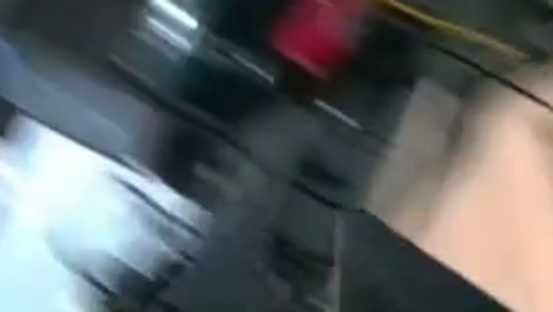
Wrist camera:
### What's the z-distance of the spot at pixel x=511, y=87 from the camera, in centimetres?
approx. 71.4 centimetres

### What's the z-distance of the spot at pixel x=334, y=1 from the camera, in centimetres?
approx. 296.4 centimetres

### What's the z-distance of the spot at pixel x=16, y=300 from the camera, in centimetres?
approx. 308.0 centimetres

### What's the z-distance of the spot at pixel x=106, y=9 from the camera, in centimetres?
approx. 319.4 centimetres

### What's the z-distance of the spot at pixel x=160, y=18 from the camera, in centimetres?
approx. 318.2 centimetres

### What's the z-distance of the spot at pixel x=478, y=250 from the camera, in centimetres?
approx. 56.0 centimetres

